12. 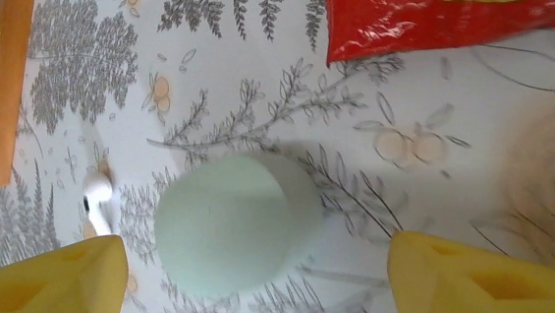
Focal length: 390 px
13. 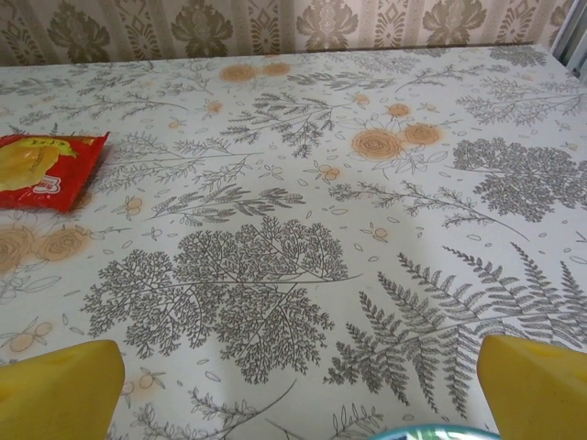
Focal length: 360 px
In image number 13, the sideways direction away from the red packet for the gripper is right.
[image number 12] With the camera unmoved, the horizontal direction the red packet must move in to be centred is left.
